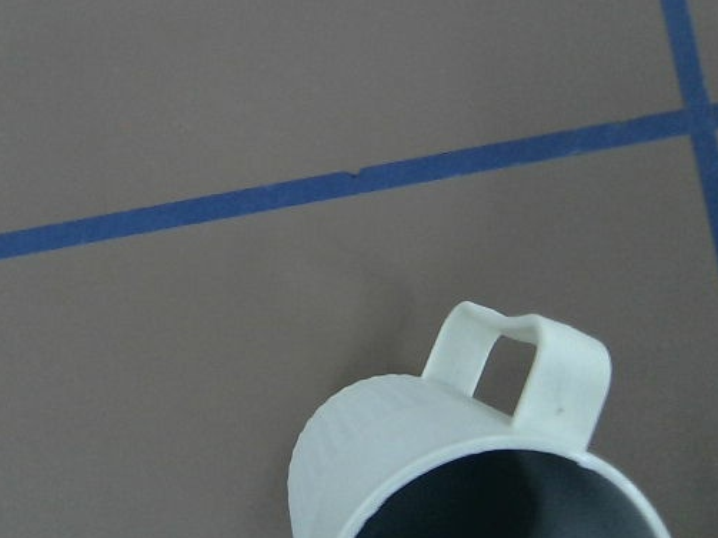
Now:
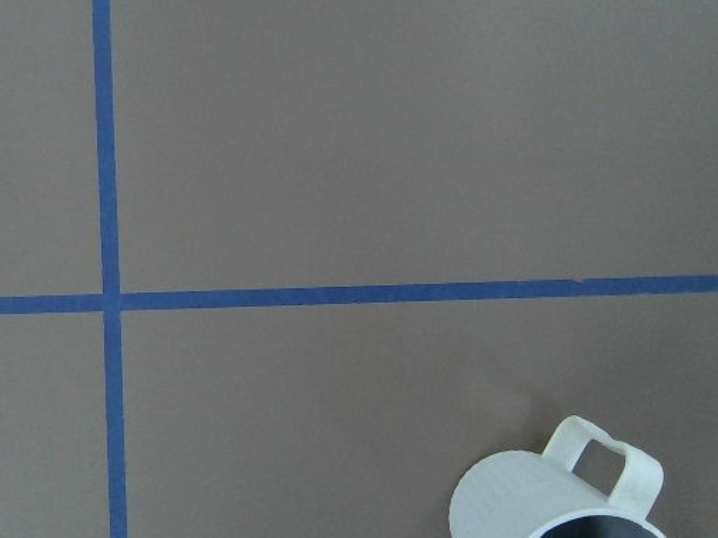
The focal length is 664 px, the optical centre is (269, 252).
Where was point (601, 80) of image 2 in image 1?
out of view
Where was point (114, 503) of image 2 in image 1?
out of view
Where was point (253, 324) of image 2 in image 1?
out of view
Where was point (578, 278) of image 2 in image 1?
[350, 168]
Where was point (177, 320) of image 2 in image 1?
out of view
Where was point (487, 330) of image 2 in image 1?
[228, 264]
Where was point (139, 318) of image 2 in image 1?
out of view
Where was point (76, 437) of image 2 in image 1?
out of view
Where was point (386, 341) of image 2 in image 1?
[82, 302]
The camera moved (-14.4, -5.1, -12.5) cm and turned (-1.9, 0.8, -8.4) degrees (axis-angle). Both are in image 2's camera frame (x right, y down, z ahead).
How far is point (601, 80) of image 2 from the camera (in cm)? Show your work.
In image 1: out of view, so can't triangulate
Depth by eye ≈ 37.9 cm
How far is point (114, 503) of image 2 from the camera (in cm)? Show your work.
In image 1: out of view, so can't triangulate
Depth by eye ≈ 38.2 cm
